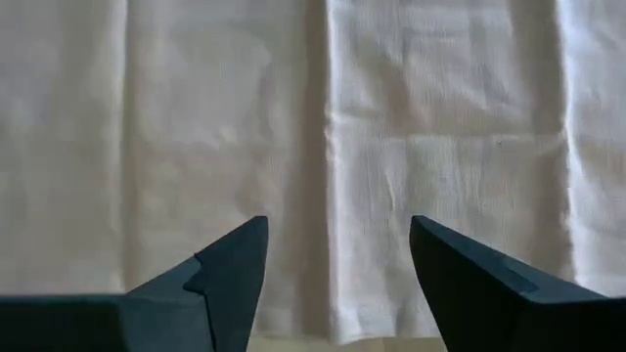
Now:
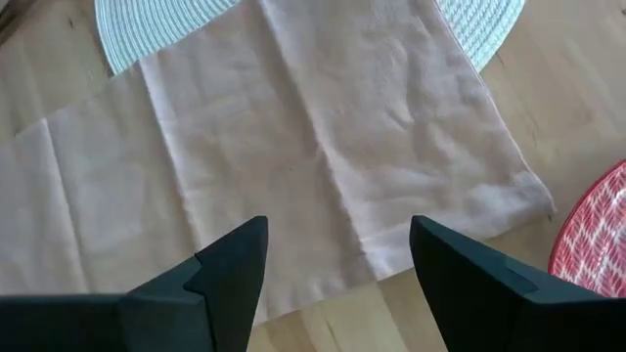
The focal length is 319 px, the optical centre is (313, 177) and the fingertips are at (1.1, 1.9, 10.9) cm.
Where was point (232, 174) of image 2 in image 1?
[408, 116]
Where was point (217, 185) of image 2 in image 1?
[381, 122]
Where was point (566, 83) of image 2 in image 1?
out of view
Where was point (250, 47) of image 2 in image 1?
out of view
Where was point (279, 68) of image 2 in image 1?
out of view
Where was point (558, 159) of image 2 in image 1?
out of view
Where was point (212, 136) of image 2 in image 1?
[398, 51]
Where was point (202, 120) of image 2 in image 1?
[391, 23]
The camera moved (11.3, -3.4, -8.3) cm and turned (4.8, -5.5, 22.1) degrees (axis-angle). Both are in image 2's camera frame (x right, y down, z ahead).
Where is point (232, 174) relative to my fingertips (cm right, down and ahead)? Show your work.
Same point in image 1: (408, 116)
Lens distortion: small
Corrected for the turn = (408, 116) rotated by (-4.8, 5.5, -22.1) degrees = (414, 104)
Shift in x = 414 - 232 = 182 px
Pixels from centre = 414 - 313 = 101 px
Depth = (focal length * move right - pixels from centre * move ahead) / shift = (319 * 11.3 - 101 * (-8.3)) / 182 = (3604.7 - (-838.3)) / 182 = 4443 / 182 = 24.4 cm
Right of the camera = (x - centre x) * depth / focal length = (232 - 313) * 24.4 / 319 = -6.2 cm
Down from the camera = (y - centre y) * depth / focal length = (174 - 177) * 24.4 / 319 = -0.2 cm
From the fingertips = (right, down, depth) - fingertips = (-6.2, -0.2, 24.4) - (1.1, 1.9, 10.9) = (-7.3, -2.1, 13.5) cm
Would the fingertips close on that exact spot? no
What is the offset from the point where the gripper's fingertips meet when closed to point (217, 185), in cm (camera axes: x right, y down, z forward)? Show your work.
Same point in image 1: (381, 122)
Lens distortion: small
Corrected for the turn = (381, 122) rotated by (-4.8, 5.5, -22.1) degrees = (391, 120)
Shift in x = 391 - 217 = 174 px
Pixels from centre = 391 - 313 = 78 px
Depth = (focal length * move right - pixels from centre * move ahead) / shift = (319 * 11.3 - 78 * (-8.3)) / 174 = (3604.7 - (-647.4)) / 174 = 4252.1 / 174 = 24.4 cm
Right of the camera = (x - centre x) * depth / focal length = (217 - 313) * 24.4 / 319 = -7.3 cm
Down from the camera = (y - centre y) * depth / focal length = (185 - 177) * 24.4 / 319 = 0.6 cm
From the fingertips = (right, down, depth) - fingertips = (-7.3, 0.6, 24.4) - (1.1, 1.9, 10.9) = (-8.4, -1.3, 13.5) cm
Would the fingertips close on that exact spot? no
